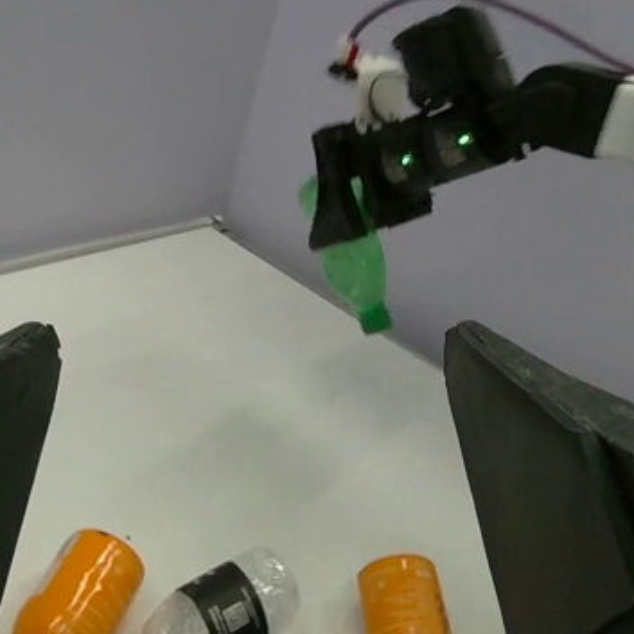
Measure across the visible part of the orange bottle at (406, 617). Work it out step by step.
True span ≈ 5.9 cm
Endpoints: (365, 624), (445, 612)
Span in the image = √((445 − 365)² + (624 − 612)²) = 81 px
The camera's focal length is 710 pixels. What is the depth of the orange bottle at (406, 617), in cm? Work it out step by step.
Depth = focal length × true span ÷ span in the image = 710 × 5.9 ÷ 81 = 51.7 cm
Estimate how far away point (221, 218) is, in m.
1.207
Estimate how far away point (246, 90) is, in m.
1.103
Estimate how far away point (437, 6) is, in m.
0.897
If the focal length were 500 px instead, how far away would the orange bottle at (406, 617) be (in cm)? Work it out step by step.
Depth = focal length × true span ÷ span in the image = 500 × 5.9 ÷ 81 = 36.4 cm
